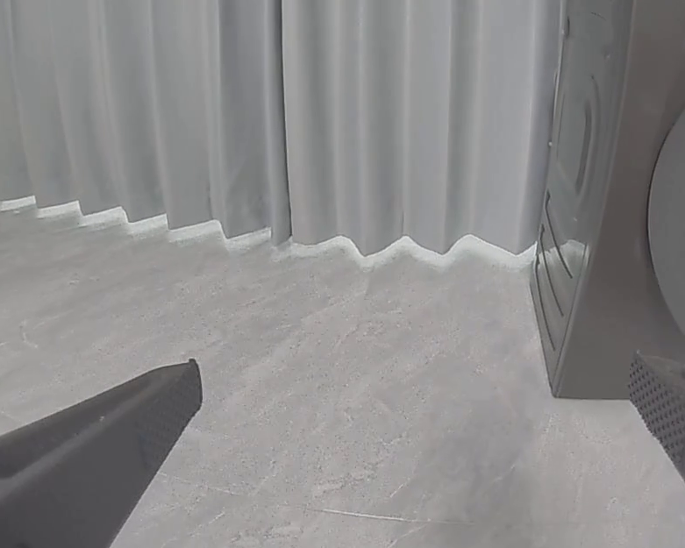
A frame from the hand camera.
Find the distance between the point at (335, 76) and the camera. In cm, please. 105.0
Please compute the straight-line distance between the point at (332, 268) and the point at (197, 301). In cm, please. 35.3
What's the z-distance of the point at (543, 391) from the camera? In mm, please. 841
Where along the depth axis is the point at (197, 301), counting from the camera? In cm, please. 112.6
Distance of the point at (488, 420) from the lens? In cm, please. 80.6
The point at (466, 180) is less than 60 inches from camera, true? Yes.
